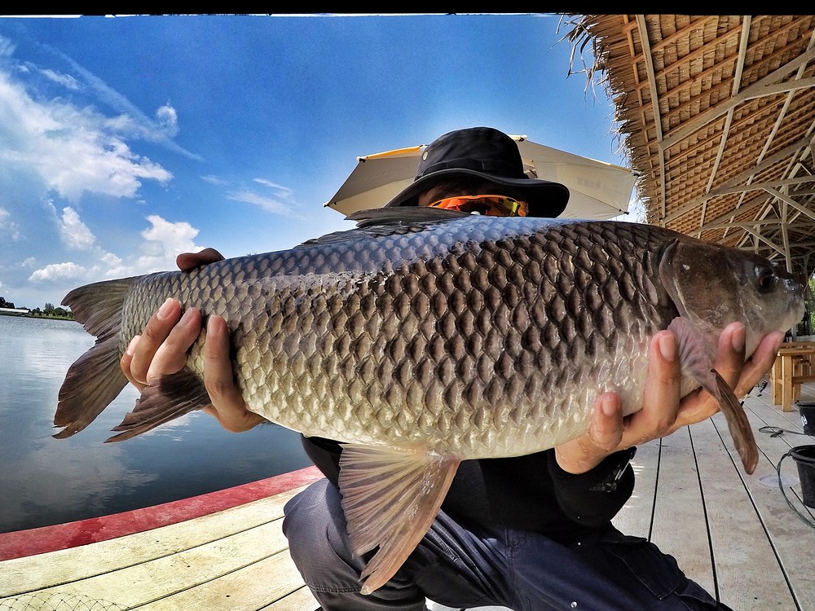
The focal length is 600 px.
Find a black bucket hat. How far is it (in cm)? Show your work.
Pixel: (486, 166)
Opposite edges: (421, 156), (568, 190)
Span in the image = sqrt((568 - 421)^2 + (190 - 156)^2) = 151 px
Physical span ≈ 26.6 cm
Depth = focal length * physical span / span in the image = 600 * 26.6 / 151 = 105.7 cm
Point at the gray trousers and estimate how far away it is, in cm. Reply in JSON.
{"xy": [494, 573], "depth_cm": 85.2}
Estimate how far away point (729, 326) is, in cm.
61.5
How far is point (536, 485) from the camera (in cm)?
85.0
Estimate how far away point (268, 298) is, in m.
0.658
